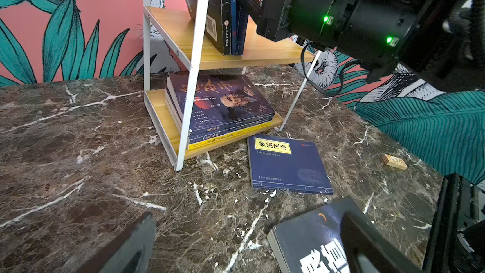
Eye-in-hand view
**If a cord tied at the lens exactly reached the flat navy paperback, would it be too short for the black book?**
No.

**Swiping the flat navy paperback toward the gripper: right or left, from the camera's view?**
Left.

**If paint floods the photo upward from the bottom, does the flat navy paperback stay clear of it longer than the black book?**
No.

